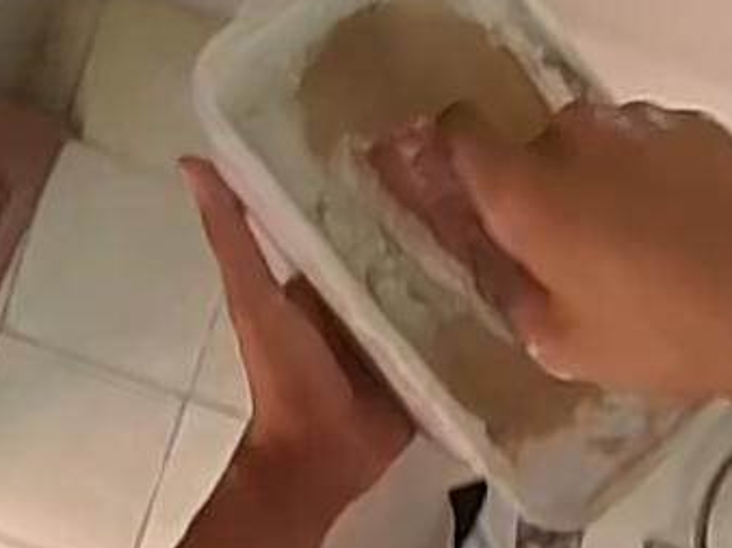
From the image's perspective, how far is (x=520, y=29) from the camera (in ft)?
1.416

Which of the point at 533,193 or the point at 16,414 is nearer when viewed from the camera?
the point at 533,193

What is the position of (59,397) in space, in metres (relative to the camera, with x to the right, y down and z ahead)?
(-0.470, 0.190, 1.908)

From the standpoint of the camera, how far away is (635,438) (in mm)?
433

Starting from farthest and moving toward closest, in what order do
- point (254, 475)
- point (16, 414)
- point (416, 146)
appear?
point (16, 414), point (254, 475), point (416, 146)

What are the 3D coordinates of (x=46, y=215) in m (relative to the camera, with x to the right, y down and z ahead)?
(-0.461, -0.083, 1.819)

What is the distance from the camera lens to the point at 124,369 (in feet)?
6.361

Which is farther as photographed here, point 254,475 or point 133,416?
point 133,416

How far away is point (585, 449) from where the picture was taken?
0.446m

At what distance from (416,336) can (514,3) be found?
15.8 centimetres

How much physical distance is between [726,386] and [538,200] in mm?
76

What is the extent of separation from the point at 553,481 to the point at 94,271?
1514mm

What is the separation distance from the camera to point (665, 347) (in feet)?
1.191

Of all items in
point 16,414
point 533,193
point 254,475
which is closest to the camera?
point 533,193

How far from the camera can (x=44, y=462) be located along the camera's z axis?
6.284ft

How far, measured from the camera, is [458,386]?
20.96 inches

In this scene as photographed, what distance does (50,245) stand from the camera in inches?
72.47

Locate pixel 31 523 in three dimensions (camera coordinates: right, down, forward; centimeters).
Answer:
(-52.1, 38.7, 191.6)

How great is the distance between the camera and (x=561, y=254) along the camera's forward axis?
14.53 inches

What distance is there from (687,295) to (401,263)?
0.184 meters

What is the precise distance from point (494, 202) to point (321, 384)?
0.160 m

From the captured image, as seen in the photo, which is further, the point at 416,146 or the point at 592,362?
the point at 416,146

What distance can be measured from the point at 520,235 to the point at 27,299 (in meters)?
1.571
